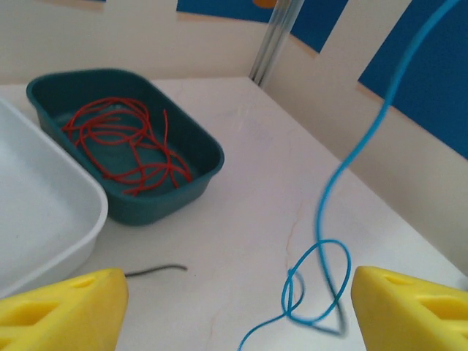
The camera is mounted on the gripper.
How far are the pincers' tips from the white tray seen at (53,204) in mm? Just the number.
297

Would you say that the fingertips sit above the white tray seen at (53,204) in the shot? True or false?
False

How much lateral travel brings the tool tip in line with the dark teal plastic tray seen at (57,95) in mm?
left by 243

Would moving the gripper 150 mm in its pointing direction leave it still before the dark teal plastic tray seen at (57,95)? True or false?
True

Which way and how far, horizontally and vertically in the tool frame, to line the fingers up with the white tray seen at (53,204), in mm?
left by 202; down by 92

